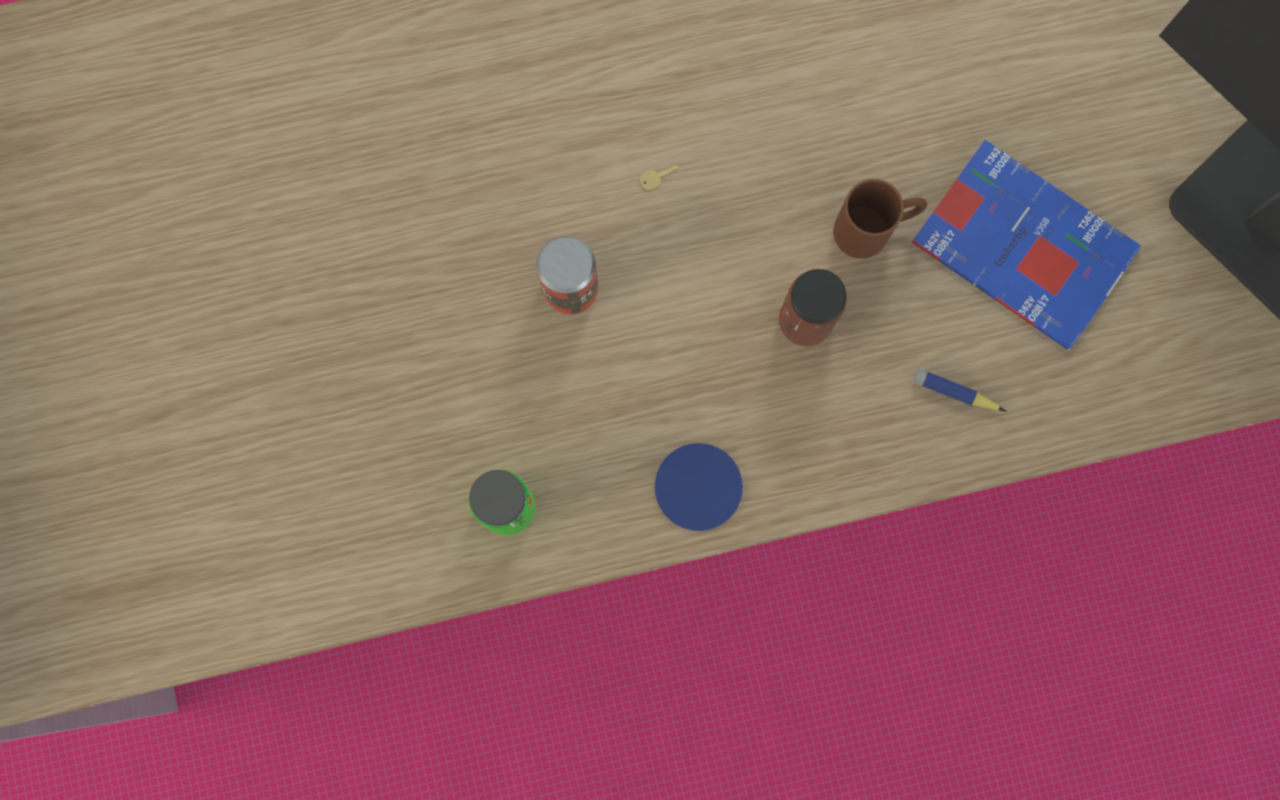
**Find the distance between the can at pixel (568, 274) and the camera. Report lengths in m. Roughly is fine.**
Approx. 1.7 m

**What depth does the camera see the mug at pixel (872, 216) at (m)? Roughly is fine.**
Approx. 1.8 m

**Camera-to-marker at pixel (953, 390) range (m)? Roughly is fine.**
Approx. 1.8 m

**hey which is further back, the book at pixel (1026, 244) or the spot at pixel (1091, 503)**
The spot at pixel (1091, 503)

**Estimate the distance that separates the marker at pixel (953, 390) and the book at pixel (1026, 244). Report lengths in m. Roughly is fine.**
Approx. 0.2 m

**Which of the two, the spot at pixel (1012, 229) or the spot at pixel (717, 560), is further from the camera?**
The spot at pixel (717, 560)

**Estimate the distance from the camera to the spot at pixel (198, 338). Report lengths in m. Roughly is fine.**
Approx. 1.8 m

